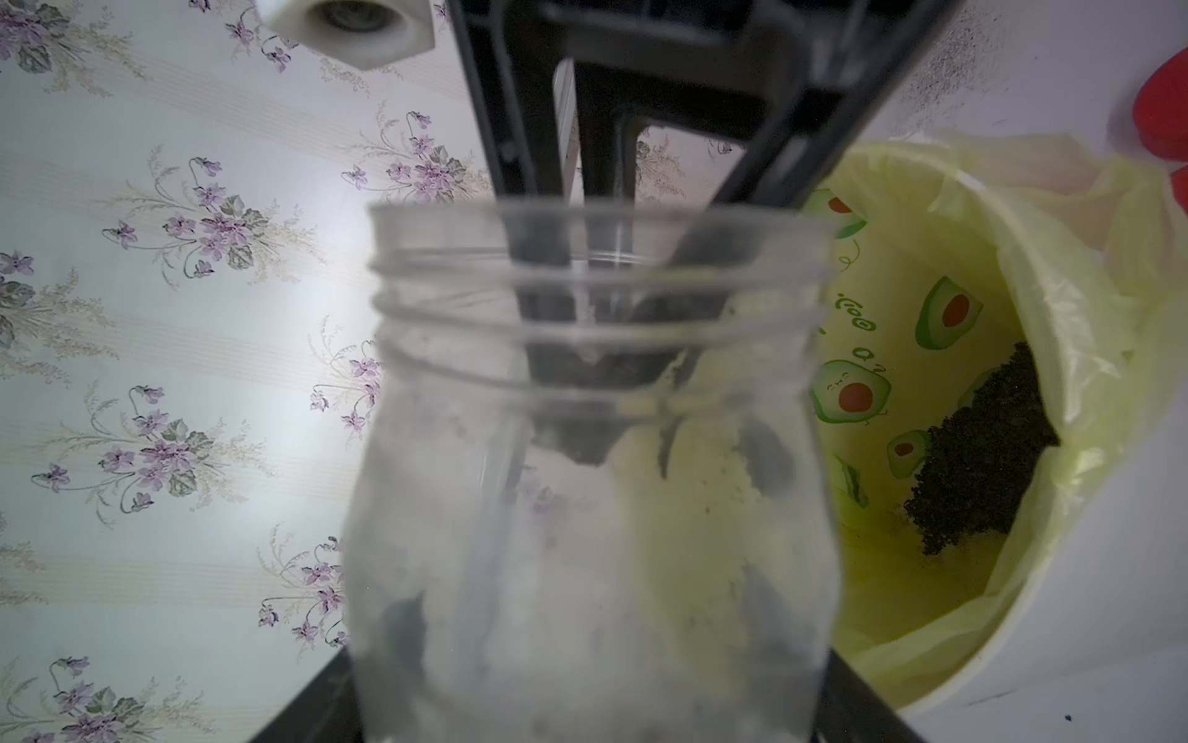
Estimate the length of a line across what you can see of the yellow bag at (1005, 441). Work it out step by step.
Actual size ≈ 17.3 cm
Edges: (994, 138), (1011, 605)
Size in pixels = √((1011 − 994)² + (605 − 138)²) = 467 px
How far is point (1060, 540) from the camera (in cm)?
11.2
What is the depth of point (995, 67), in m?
0.43
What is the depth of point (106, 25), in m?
0.40
